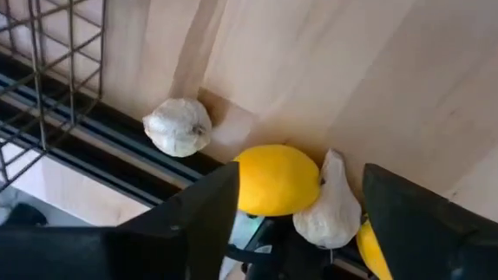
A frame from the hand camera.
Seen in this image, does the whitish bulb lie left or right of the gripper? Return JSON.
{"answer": "right"}
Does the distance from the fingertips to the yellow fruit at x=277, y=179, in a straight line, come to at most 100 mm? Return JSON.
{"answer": true}
